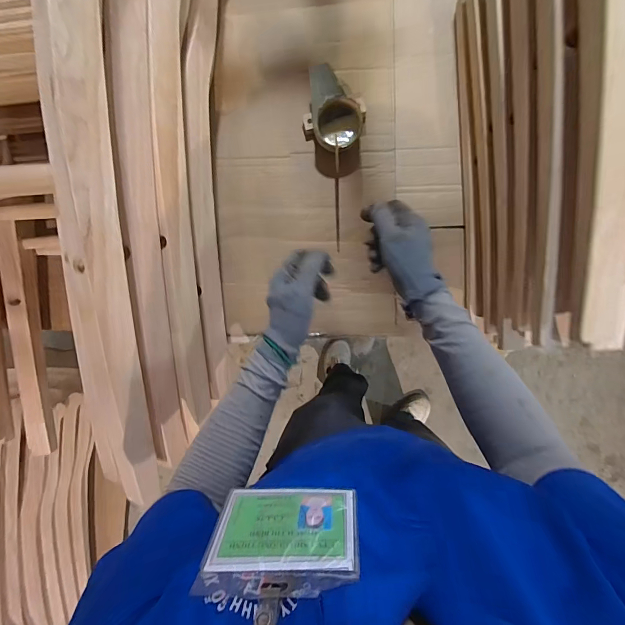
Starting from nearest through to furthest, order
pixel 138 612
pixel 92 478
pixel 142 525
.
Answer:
pixel 138 612 < pixel 142 525 < pixel 92 478

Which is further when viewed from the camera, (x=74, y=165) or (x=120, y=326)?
(x=120, y=326)

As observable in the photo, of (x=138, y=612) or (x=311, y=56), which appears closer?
(x=138, y=612)

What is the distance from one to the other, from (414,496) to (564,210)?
0.306 m

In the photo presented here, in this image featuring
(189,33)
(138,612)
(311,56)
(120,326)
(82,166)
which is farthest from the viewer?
(311,56)

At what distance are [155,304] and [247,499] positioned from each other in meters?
0.301

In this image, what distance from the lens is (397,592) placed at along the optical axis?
20.6 cm

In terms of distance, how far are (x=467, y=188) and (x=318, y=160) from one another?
10.41 inches

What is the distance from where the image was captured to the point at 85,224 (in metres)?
0.368

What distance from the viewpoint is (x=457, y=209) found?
632 mm

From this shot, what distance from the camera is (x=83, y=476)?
3.995 ft

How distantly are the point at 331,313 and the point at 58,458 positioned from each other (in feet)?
3.379

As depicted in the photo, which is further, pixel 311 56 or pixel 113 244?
pixel 311 56

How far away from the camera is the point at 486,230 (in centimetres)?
53.9

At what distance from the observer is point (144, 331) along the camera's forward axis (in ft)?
1.534

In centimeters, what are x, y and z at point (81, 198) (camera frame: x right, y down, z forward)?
(-23.3, -11.5, 36.4)

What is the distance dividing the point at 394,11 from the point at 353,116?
0.247 metres

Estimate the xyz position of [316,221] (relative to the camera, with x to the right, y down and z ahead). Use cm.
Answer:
(0.7, -16.8, 66.9)

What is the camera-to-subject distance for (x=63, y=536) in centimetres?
115.0

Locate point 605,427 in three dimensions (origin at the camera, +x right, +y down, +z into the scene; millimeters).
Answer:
(1034, 407, 1274)

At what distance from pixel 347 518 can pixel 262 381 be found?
0.587 feet

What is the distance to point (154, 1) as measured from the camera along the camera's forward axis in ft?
1.555

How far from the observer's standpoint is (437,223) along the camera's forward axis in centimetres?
64.6
